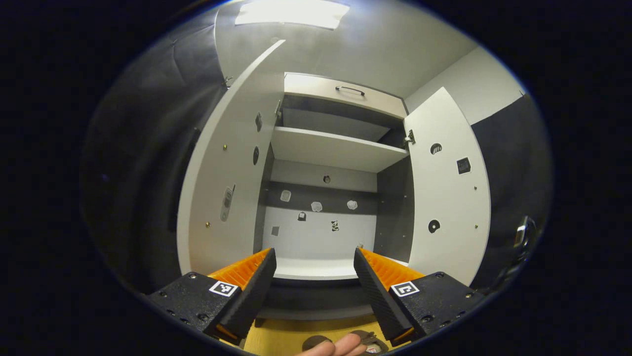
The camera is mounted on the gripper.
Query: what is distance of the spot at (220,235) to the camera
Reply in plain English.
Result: That's 15.8 centimeters.
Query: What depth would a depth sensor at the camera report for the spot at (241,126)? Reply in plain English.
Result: It's about 19.4 centimeters away.
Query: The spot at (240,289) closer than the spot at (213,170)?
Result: Yes.
